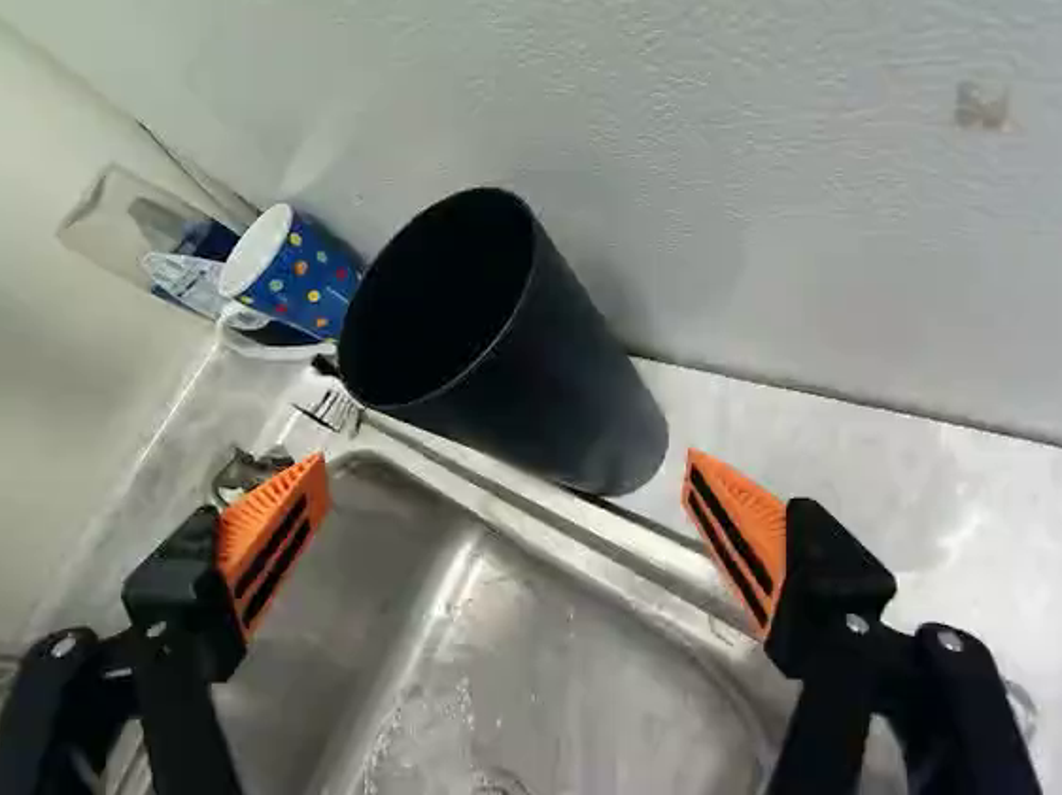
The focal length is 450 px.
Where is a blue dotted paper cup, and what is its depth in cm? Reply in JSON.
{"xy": [288, 270], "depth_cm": 34.4}
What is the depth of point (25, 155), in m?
0.354
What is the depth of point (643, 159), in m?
0.146
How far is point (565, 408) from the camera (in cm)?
16.4
